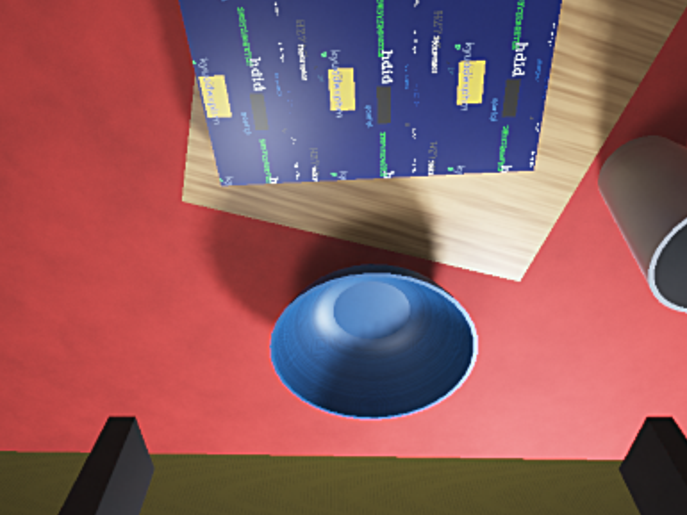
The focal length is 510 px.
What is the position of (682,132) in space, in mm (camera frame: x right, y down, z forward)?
(239, -88, 353)

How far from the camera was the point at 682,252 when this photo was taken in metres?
0.341

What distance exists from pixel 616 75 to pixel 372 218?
0.194m

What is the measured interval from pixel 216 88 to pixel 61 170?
0.152 m

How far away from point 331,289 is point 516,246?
0.158 meters

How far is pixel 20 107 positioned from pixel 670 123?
0.452 metres

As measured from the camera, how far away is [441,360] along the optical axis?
0.446 meters

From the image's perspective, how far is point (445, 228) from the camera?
40.2cm

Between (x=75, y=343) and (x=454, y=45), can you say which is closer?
(x=454, y=45)

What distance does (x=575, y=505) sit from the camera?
6.404 ft

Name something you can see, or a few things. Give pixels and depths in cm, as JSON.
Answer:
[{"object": "book", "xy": [375, 45], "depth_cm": 29.6}, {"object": "bowl", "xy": [373, 343], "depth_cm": 47.2}]

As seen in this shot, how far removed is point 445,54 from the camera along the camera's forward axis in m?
0.298

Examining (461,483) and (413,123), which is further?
(461,483)

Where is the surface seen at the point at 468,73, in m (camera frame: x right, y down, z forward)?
(0.076, -0.112, 0.305)

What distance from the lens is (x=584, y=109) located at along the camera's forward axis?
1.128 feet

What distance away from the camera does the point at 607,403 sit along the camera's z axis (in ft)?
1.726

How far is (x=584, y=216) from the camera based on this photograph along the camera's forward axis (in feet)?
1.294
